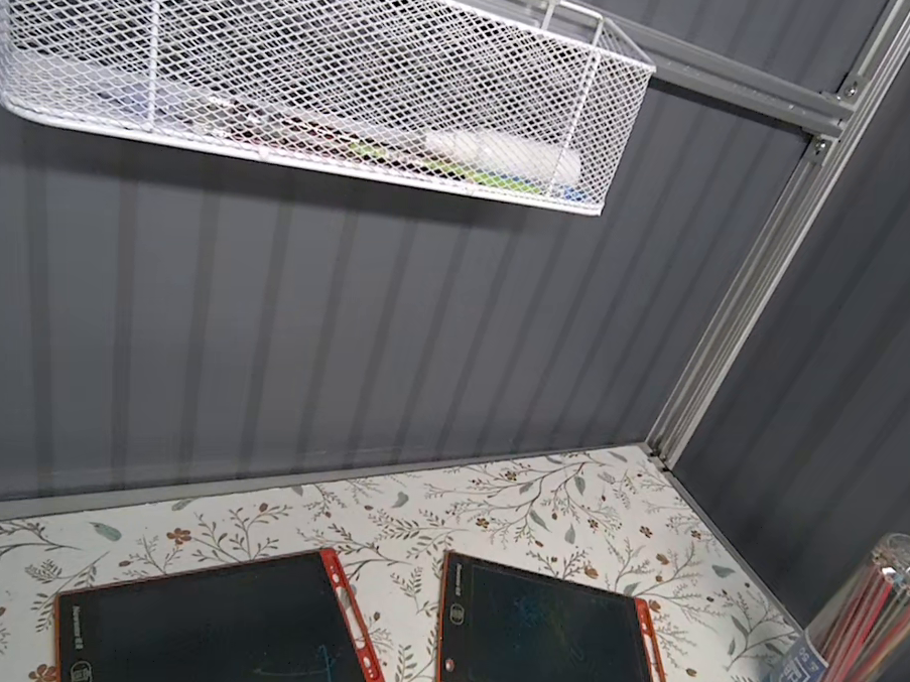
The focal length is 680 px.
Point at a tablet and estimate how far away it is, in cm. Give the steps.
Position in the image: (545, 643)
Edges: (440, 618), (661, 667)
Apparent span = sqrt((661 - 440)^2 + (667 - 618)^2) = 226 px
True span: about 22.2 cm
Distance from the camera = focal length * true span / apparent span = 680 * 22.2 / 226 = 66.8 cm
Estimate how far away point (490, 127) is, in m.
0.484
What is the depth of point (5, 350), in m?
0.520
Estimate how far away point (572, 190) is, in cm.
52.1
